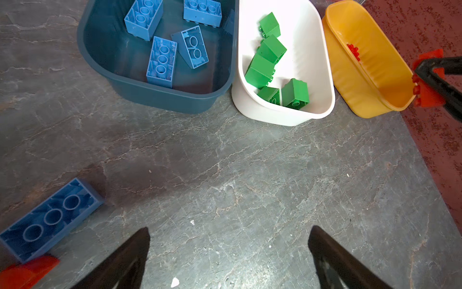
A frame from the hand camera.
Which way should the gripper drift, right or left, to steer clear of the white container at (304,64)?
Answer: left
Looking at this photo's reflection in a mirror, which side of the picture is the white container at (304,64) on, left or right?
Answer: left
